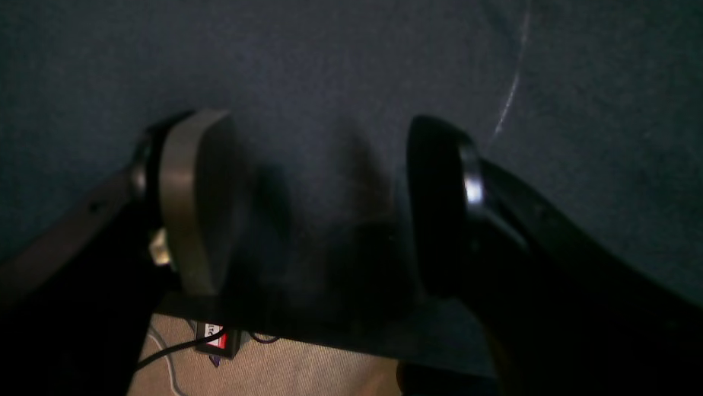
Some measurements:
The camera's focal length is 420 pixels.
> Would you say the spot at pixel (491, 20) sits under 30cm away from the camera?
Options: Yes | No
Yes
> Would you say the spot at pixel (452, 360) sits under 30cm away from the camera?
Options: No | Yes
Yes
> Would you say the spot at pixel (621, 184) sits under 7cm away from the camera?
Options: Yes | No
No
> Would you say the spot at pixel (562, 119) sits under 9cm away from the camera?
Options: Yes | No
No
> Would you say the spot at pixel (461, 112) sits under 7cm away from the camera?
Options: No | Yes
No
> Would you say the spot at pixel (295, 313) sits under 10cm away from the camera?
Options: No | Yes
No
